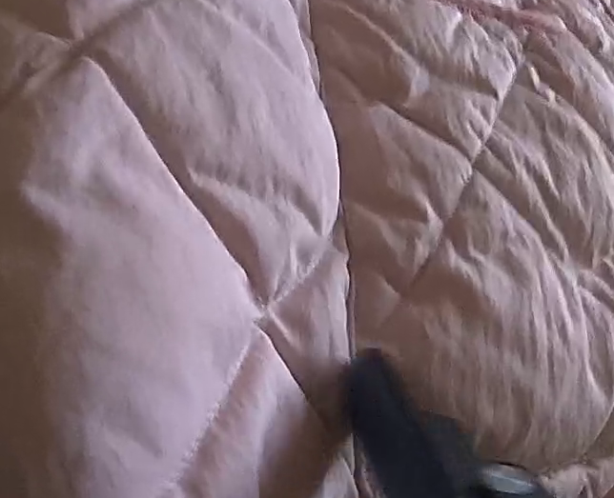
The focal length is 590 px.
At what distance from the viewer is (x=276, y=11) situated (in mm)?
143

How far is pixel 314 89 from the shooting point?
0.143 metres

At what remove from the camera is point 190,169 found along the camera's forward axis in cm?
10.7

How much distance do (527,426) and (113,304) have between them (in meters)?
0.100

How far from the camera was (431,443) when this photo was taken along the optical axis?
9.1 centimetres

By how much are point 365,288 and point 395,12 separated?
8.9 centimetres

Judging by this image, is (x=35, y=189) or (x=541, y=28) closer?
(x=35, y=189)

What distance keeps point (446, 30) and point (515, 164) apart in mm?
49

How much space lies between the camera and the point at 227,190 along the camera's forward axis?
110mm

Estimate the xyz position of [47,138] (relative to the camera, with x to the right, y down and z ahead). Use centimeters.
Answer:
(-4.5, -2.0, 9.5)

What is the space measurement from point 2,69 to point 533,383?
0.139 m

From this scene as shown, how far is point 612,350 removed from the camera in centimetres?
15.0

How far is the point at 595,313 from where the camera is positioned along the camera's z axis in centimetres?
15.1

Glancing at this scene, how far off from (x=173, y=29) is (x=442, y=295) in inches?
3.33

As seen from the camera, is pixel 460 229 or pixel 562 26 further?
pixel 562 26

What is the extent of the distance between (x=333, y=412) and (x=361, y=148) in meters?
0.064

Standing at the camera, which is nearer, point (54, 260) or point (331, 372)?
point (54, 260)

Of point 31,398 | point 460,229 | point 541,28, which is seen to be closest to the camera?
point 31,398

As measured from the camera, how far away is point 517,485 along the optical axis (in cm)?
8.2

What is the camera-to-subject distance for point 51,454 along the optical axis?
0.242 ft

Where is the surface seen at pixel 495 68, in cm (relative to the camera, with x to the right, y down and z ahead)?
(6.2, -5.6, 17.5)

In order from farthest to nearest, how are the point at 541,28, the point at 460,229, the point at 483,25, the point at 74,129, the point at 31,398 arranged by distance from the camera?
1. the point at 541,28
2. the point at 483,25
3. the point at 460,229
4. the point at 74,129
5. the point at 31,398

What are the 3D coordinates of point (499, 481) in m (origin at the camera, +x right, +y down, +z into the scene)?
(0.031, 0.036, 0.083)
